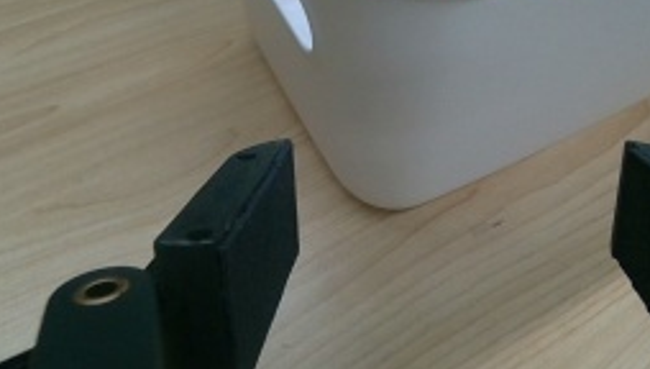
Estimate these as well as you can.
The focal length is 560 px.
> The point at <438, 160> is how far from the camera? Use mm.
235
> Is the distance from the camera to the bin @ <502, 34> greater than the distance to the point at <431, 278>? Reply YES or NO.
NO
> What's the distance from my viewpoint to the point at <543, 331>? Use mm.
246
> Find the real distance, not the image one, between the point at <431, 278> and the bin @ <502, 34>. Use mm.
129
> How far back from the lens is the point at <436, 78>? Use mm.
179
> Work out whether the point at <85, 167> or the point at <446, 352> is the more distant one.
point at <85, 167>
